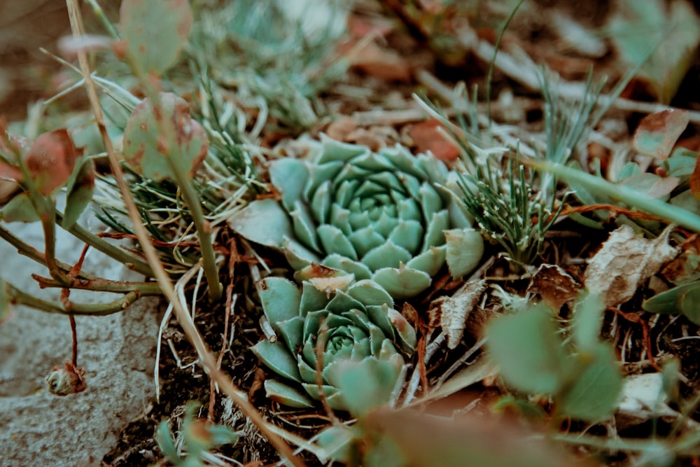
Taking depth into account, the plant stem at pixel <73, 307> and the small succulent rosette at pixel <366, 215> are 8 centimeters apart.
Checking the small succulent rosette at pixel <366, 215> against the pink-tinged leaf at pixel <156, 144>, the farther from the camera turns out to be the small succulent rosette.
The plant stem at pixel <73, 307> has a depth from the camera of 18 centimeters.
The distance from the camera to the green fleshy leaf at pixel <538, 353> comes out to 14 centimeters.
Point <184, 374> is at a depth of 21 centimeters.
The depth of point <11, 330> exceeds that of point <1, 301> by 6 centimeters.
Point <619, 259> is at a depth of 20 centimeters.
